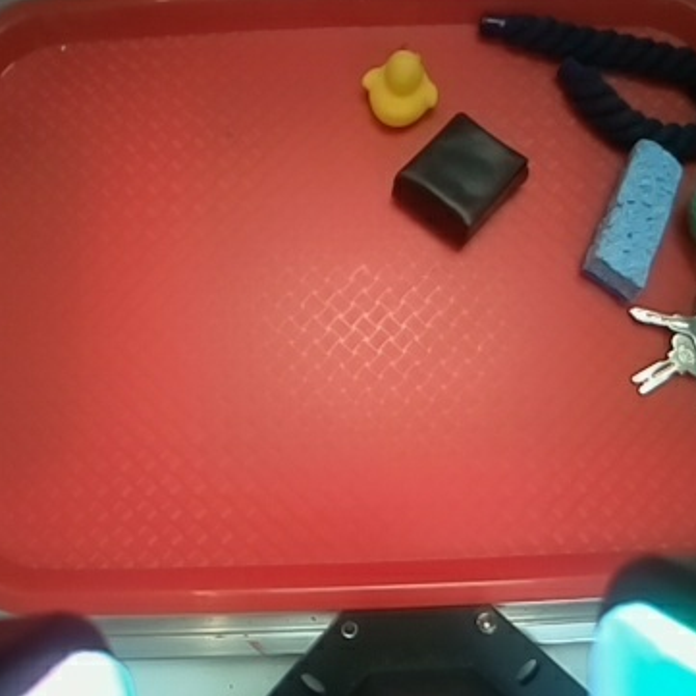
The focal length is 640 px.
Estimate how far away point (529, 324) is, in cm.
30.2
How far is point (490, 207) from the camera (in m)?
0.287
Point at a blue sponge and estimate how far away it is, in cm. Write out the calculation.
Position in the image: (621, 255)
Edges: (607, 289), (666, 153)
Span in pixels = √((666 - 607)² + (289 - 153)²) = 148 px
Actual span ≈ 6.9 cm
Distance = focal length × actual span / span in pixels = 640 × 6.9 / 148 = 29.8 cm
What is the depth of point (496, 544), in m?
0.293
